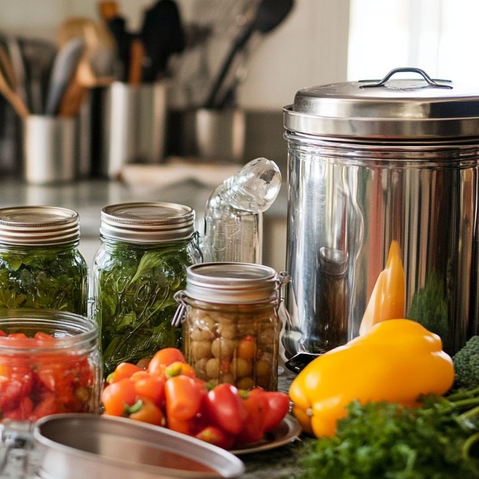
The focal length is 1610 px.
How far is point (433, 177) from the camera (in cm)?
140.7
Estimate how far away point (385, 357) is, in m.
1.304
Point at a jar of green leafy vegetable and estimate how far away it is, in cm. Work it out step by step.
Position in the image: (141, 277)
Edges: (125, 360), (156, 202)
Apparent span = sqrt((156 - 125)^2 + (360 - 202)^2) = 161 px
Physical span ≈ 14.2 cm
Depth = focal length * physical span / apparent span = 1610 * 14.2 / 161 = 142.0 cm
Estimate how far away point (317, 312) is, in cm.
145.8
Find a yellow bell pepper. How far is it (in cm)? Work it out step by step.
Position in the image: (370, 373)
Edges: (293, 403), (441, 347)
Apparent span = sqrt((441 - 293)^2 + (403 - 347)^2) = 158 px
Physical span ≈ 12.9 cm
Depth = focal length * physical span / apparent span = 1610 * 12.9 / 158 = 131.4 cm
